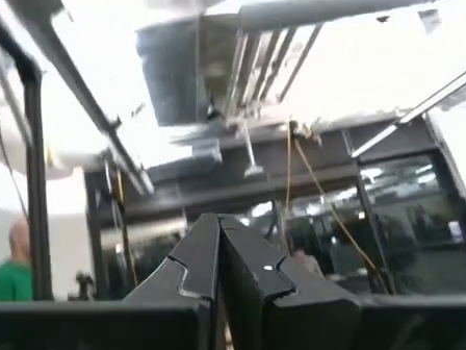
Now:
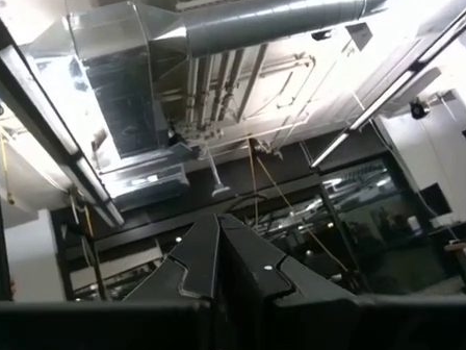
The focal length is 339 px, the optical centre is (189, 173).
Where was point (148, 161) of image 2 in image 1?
[184, 135]
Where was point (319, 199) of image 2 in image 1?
[354, 189]
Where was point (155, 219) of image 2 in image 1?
[185, 191]
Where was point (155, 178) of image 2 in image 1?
[189, 152]
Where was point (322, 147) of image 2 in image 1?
[366, 137]
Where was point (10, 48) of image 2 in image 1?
[62, 14]
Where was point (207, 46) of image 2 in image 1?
[259, 23]
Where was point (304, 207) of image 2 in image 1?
[336, 195]
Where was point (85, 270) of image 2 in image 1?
[114, 232]
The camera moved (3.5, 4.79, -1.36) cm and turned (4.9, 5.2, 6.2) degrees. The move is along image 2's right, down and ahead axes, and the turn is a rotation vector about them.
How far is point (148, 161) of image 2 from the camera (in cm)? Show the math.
Match in image 1: (184, 135)
Lens distortion: small
With the camera's turn undone = (184, 135) rotated by (-4.9, -5.2, -6.2) degrees = (151, 166)
Disparity in y = 166 - 161 = 5 px, too small to triangulate
Depth by eye ~ 396.2 cm
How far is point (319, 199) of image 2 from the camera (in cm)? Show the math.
Match in image 1: (354, 189)
Lens distortion: small
With the camera's turn undone = (354, 189) rotated by (-4.9, -5.2, -6.2) degrees = (321, 201)
Disparity in x = 321 - 319 = 2 px, too small to triangulate
Depth by eye ~ 493.1 cm
